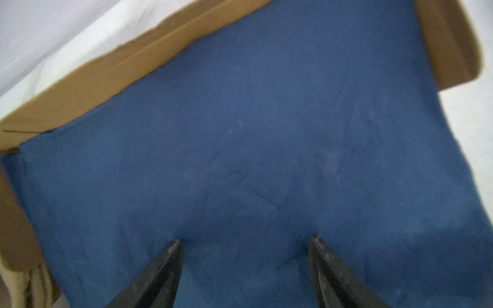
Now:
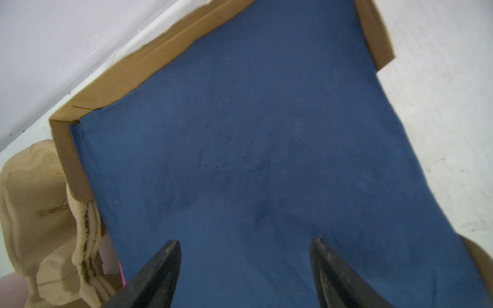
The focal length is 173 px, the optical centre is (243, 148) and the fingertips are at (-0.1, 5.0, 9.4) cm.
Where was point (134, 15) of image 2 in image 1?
[70, 14]
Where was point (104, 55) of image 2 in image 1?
[34, 62]
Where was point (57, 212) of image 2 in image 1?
out of view
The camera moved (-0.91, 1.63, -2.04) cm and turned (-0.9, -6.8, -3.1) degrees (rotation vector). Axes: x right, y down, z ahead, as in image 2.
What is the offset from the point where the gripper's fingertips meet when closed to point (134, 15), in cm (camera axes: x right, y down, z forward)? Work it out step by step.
Match in image 1: (70, 14)
Lens distortion: small
With the camera's turn undone = (70, 14) rotated by (0.9, 6.8, 3.1) degrees = (112, 15)
Disparity in x = 112 − 134 = -22 px
Pixels from centre = 112 − 243 = -131 px
Depth = (focal length × move right − pixels from centre × move ahead) / disparity = (173 × (-0.91) − (-131) × (-2.04)) / (-22) = (-157.43 − 267.24) / (-22) = -424.67 / (-22) = 19.3 cm
Right of the camera ≈ -12.2 cm
Down from the camera ≈ -14.0 cm
Offset = (right, down, depth) − fingertips = (-12.2, -14.0, 19.3) − (-0.1, 5.0, 9.4) = (-12.1, -19.0, 9.9) cm
Between the fingers? no
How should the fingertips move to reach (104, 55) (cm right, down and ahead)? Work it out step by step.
Match in image 1: (34, 62)
Lens distortion: small
With the camera's turn undone = (34, 62) rotated by (0.9, 6.8, 3.1) degrees = (81, 60)
Disparity in x = 81 − 104 = -23 px
Pixels from centre = 81 − 243 = -162 px
Depth = (focal length × move right − pixels from centre × move ahead) / disparity = (173 × (-0.91) − (-162) × (-2.04)) / (-23) = (-157.43 − 330.48) / (-23) = -487.91 / (-23) = 21.2 cm
Right of the camera ≈ -17.0 cm
Down from the camera ≈ -10.8 cm
Offset = (right, down, depth) − fingertips = (-17.0, -10.8, 21.2) − (-0.1, 5.0, 9.4) = (-16.9, -15.8, 11.8) cm
Between the fingers? no
